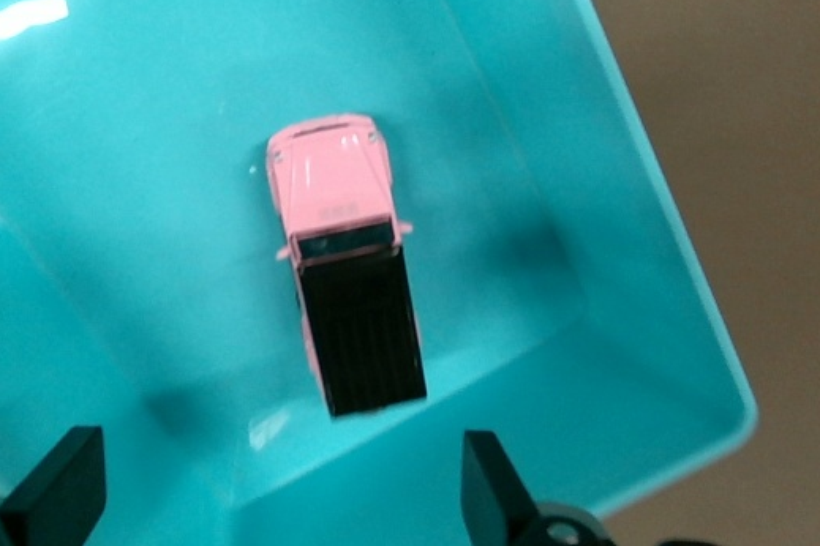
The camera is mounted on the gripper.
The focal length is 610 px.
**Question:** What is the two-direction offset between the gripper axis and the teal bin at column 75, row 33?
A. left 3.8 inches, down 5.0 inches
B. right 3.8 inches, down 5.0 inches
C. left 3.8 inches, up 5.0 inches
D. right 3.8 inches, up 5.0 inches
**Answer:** C

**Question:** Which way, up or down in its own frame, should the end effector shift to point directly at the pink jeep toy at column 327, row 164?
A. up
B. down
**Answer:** A

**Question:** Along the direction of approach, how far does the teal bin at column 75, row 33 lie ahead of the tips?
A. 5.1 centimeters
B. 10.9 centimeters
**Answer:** B

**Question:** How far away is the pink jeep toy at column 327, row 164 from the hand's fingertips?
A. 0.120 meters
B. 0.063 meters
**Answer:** A

